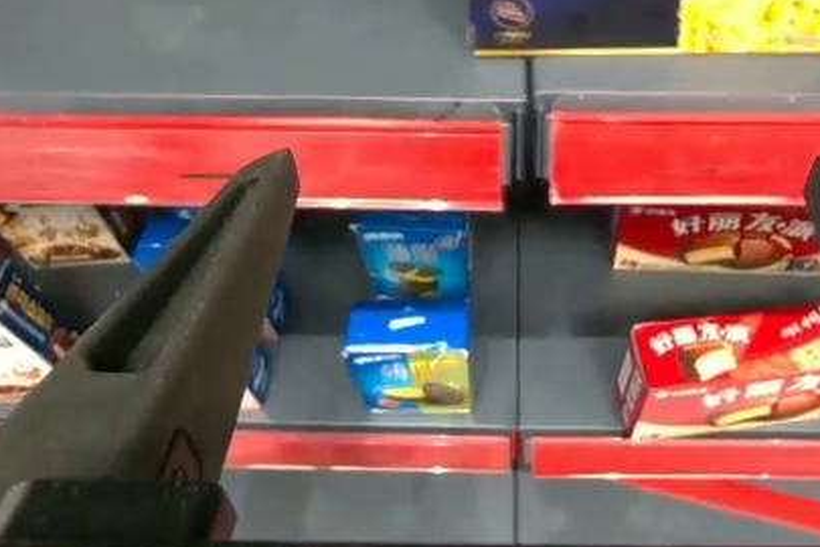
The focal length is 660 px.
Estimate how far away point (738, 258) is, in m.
0.668
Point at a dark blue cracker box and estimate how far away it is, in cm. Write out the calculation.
Position in the image: (416, 244)
Opposite edges: (363, 256), (468, 256)
Span in pixels = 468 − 363 = 105 px
Physical span ≈ 9.7 cm
Depth = focal length × physical span ÷ span in pixels = 660 × 9.7 ÷ 105 = 61.0 cm
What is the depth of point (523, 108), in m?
0.272
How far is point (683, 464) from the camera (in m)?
0.598
